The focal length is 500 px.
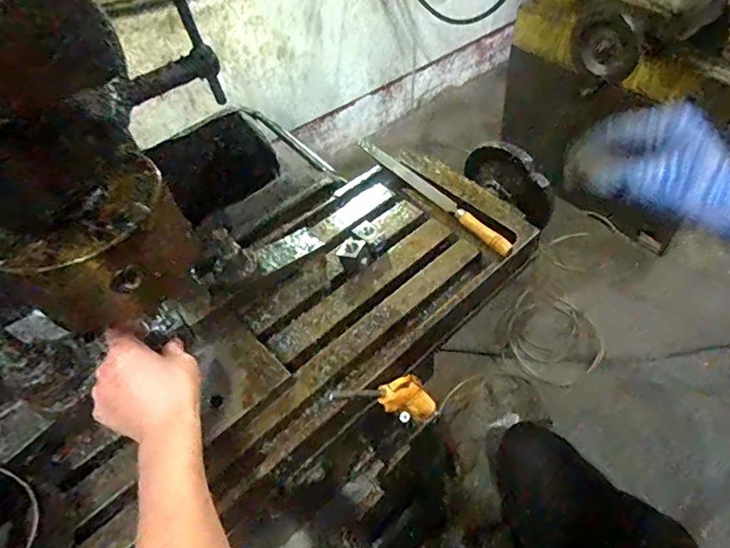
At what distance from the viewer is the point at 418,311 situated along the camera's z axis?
0.565 meters

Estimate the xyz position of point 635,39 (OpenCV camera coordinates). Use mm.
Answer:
(576, -497, 1003)

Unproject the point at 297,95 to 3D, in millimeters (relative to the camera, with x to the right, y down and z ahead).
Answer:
(-237, -656, 1888)

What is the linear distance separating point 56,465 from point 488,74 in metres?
2.537

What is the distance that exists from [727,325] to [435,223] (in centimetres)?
120.1

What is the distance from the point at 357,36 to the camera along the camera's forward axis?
191.0 centimetres

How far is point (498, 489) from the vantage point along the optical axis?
0.649 metres

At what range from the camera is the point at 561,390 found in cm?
142.1

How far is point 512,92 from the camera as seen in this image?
1.810 metres

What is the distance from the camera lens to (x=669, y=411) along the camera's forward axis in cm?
131.7

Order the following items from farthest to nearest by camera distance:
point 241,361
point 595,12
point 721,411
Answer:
1. point 721,411
2. point 595,12
3. point 241,361

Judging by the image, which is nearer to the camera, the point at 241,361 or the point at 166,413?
the point at 166,413

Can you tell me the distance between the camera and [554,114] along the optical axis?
1.770 meters

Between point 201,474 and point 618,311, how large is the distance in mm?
1380

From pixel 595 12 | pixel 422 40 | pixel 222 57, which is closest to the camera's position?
pixel 595 12

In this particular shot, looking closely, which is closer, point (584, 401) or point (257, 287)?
point (257, 287)

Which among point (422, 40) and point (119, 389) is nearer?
point (119, 389)

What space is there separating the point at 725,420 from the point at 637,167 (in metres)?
1.294

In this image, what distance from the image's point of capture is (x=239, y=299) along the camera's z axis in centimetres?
55.7

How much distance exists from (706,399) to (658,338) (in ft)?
0.656

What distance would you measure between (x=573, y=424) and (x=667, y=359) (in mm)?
324

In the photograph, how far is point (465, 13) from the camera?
2.102m

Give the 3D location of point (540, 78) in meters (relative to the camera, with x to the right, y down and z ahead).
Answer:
(0.629, -0.698, 1.729)
